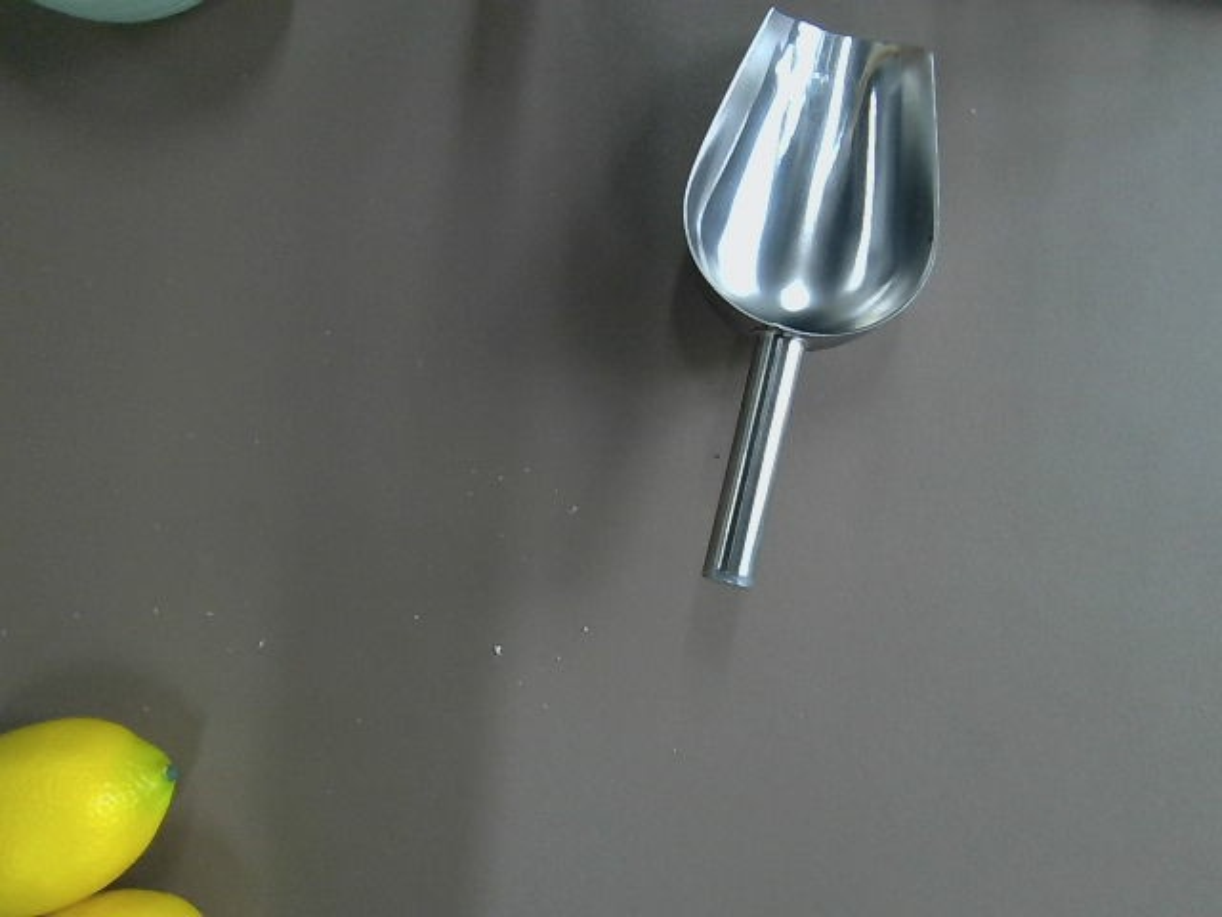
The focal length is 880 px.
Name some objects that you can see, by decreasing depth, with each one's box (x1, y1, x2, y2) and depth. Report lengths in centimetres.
metal scoop: [684, 10, 938, 586], 35.6 cm
yellow lemon: [0, 718, 178, 917], 31.0 cm

